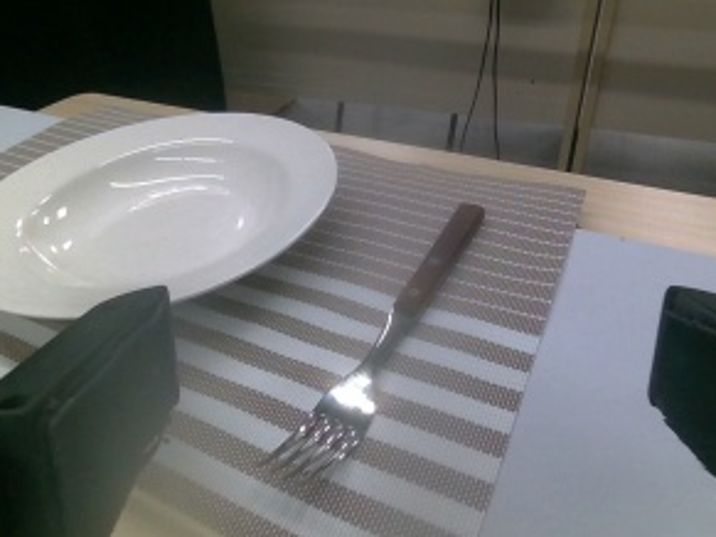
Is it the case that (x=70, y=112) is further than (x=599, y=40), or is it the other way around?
(x=599, y=40)

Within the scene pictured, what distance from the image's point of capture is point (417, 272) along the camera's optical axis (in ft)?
0.91

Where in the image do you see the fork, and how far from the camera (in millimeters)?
(387, 336), 251 millimeters

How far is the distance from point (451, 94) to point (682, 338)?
142.3 cm

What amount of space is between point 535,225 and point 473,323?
0.09 metres

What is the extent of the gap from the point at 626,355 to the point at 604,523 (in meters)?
0.08

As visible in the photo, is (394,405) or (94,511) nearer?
(94,511)

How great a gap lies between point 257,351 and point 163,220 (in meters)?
0.13

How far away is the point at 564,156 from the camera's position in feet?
4.58

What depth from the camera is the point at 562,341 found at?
0.788 feet

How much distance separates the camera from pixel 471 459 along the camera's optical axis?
0.20 metres

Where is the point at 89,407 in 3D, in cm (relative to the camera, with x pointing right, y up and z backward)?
(-3.3, -1.7, -6.5)

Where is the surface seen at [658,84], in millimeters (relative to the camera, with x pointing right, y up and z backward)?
(692, 422, -1217)

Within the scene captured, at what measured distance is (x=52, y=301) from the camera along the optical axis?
0.24m

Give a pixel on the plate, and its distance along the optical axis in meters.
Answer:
(141, 213), 0.342 meters

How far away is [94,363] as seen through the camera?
0.223ft

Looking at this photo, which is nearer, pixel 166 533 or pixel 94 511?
pixel 94 511

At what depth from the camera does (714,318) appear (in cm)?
7.7

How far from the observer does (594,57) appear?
1.24m
